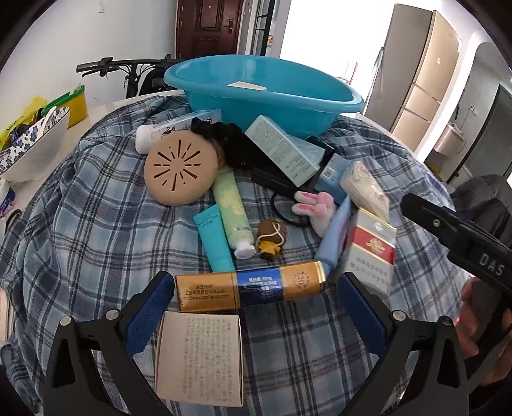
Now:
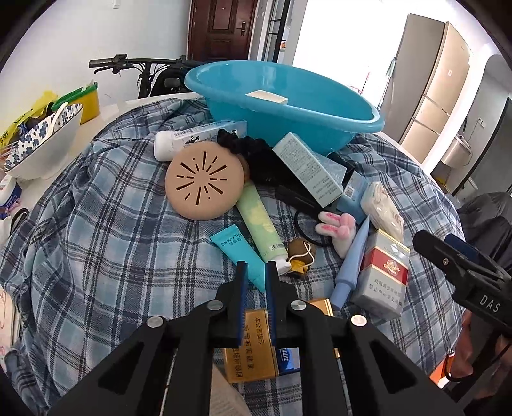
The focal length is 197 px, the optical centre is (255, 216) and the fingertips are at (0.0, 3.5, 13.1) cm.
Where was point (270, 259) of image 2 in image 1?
[233, 240]
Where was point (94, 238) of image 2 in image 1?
[79, 228]
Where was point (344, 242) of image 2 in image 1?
[321, 221]
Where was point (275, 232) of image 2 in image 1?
[243, 214]
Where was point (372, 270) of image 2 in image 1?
[354, 248]
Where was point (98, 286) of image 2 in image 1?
[81, 273]
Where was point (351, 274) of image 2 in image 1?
[330, 253]
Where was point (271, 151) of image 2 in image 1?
[243, 135]
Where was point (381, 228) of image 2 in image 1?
[363, 206]
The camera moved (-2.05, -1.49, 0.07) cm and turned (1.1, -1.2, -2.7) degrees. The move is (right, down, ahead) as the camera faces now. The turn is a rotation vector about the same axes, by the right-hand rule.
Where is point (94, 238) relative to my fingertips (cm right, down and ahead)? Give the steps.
Same point in image 1: (79, 228)
Lens distortion: too large to triangulate
Estimated depth ≈ 14.2 cm
Right of the camera ≈ -15.5 cm
Down from the camera ≈ 2.1 cm
From the fingertips = (right, down, depth) - fingertips = (-15.5, 2.1, 14.2) - (0.0, 3.5, 13.1) = (-15.5, -1.4, 1.1) cm
Is that point where the fingertips would close? no
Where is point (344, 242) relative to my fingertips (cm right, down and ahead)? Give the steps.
Same point in image 1: (321, 221)
Lens distortion: too large to triangulate
Estimated depth ≈ 17.9 cm
Right of the camera ≈ 8.8 cm
Down from the camera ≈ 2.6 cm
From the fingertips = (right, down, depth) - fingertips = (8.8, 2.6, 17.9) - (0.0, 3.5, 13.1) = (8.8, -0.9, 4.8) cm
Is that point where the fingertips would close? no
